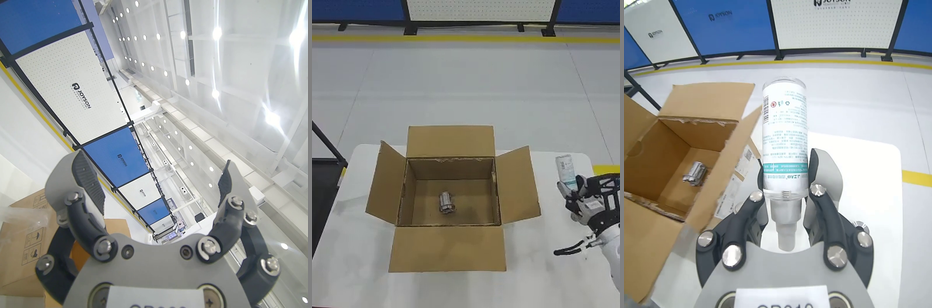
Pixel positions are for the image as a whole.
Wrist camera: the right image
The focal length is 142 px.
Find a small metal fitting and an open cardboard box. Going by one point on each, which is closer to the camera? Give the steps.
Small metal fitting: at (694, 173), depth ≈ 40.9 cm
Open cardboard box: at (705, 102), depth ≈ 37.0 cm
Compare the depths: 37.0 < 40.9
Closer: open cardboard box
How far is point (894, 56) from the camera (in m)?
1.78
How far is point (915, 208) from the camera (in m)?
0.83
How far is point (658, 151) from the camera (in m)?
0.42
